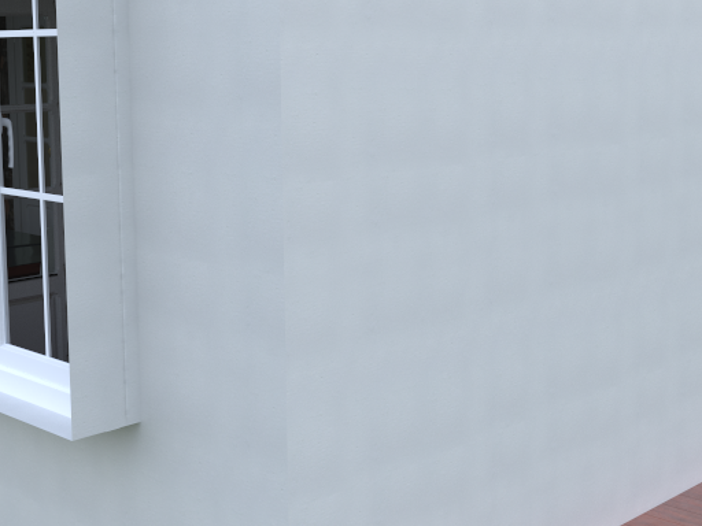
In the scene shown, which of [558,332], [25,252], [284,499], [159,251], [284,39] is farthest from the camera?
[25,252]

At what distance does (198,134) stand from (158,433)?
1.00m

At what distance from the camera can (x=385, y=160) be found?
366 centimetres

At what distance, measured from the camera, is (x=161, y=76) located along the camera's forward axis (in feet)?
12.1

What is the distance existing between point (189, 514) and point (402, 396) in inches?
30.1

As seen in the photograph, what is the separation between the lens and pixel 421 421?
3925 mm

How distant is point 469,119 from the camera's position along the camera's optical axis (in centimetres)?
393

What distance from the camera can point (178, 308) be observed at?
3771mm

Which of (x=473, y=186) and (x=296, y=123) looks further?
(x=473, y=186)

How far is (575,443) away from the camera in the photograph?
4589 millimetres

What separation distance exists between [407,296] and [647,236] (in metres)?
1.43

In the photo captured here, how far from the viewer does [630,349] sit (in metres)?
4.81

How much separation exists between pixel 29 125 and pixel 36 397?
2.31 metres

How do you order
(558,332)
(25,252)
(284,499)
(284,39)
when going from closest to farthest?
(284,39)
(284,499)
(558,332)
(25,252)

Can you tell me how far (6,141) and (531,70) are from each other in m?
3.00

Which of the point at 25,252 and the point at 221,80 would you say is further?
the point at 25,252

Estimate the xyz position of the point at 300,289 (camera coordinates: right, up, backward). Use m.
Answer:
(-0.14, -0.08, -3.47)

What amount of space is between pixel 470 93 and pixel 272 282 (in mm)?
980

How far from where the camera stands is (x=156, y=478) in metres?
3.97

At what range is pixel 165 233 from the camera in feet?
12.4

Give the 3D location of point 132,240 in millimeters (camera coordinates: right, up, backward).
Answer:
(-700, 72, -3876)

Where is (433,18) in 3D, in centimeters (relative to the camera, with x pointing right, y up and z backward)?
(26, 76, -374)

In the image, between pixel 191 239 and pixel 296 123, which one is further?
pixel 191 239
